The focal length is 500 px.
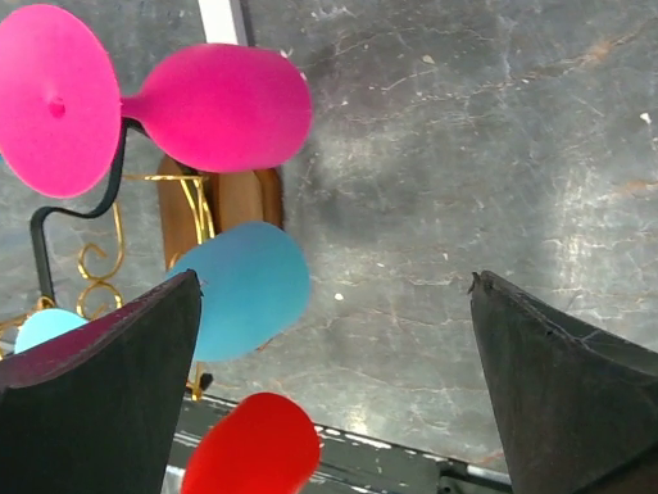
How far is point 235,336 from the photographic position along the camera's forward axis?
30.4 centimetres

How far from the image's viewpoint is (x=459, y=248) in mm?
417

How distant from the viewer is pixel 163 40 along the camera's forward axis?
47.1 cm

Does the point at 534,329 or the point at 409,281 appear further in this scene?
the point at 409,281

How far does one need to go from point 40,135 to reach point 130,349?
151 millimetres

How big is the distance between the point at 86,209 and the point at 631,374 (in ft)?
1.96

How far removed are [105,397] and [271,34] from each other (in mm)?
397

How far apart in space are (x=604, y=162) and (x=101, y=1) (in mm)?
478

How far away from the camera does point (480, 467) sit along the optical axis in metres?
0.47

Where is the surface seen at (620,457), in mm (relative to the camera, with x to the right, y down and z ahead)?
(43, 31, 72)

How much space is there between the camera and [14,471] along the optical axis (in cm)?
6.7

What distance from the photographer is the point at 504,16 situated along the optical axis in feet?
1.16

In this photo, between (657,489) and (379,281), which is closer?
(657,489)

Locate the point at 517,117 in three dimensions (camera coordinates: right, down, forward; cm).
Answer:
(14.2, -9.8, 37.1)

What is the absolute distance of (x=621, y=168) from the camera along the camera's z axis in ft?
1.16

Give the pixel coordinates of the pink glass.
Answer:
(160, 103)

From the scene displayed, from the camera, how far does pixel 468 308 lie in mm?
430

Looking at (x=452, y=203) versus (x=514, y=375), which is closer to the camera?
(x=514, y=375)
